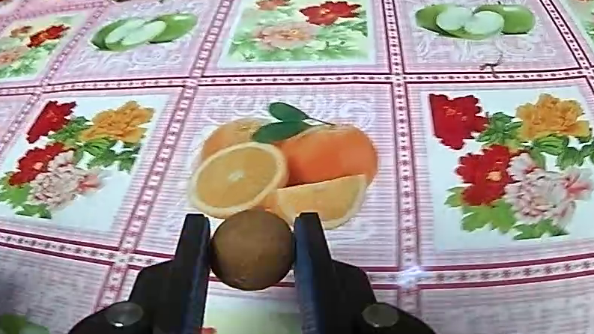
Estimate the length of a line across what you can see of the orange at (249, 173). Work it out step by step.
True span ≈ 4.9 cm
Opposite edges: (188, 195), (284, 162)
Span in pixels = sqrt((284 - 188)^2 + (195 - 162)^2) = 102 px
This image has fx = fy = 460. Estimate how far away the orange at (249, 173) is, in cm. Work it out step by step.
Depth = focal length * true span / span in pixels = 460 * 4.9 / 102 = 22.1 cm
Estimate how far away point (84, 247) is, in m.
0.201
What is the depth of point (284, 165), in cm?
22.1
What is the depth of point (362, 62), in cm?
26.8
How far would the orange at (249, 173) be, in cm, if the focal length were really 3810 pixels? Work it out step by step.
Depth = focal length * true span / span in pixels = 3810 * 4.9 / 102 = 183.0 cm
